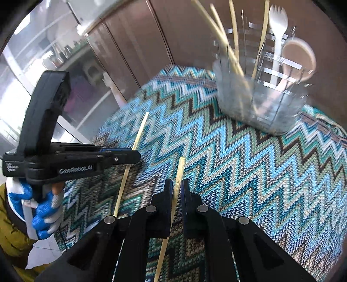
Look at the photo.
> Where along the depth axis is the spot at pixel (x=225, y=58), counting from the camera? Tell me briefly.
That's 14.3 centimeters.
> At what distance from the camera does the spot at pixel (x=85, y=111) appear? Tell me briefly.
I'd estimate 84.5 centimeters.
> Which is nearest the camera out of the spot at pixel (x=278, y=83) and the spot at pixel (x=173, y=96)? Tell me briefly.
Closer: the spot at pixel (x=278, y=83)
> Does the spot at pixel (x=246, y=162) or the spot at pixel (x=269, y=190) sit farther from the camera? Tell me briefly.
The more distant is the spot at pixel (x=246, y=162).
> How far from the camera would you say the spot at pixel (x=124, y=85) is? Tell me briefly.
It's about 66.2 centimeters away.
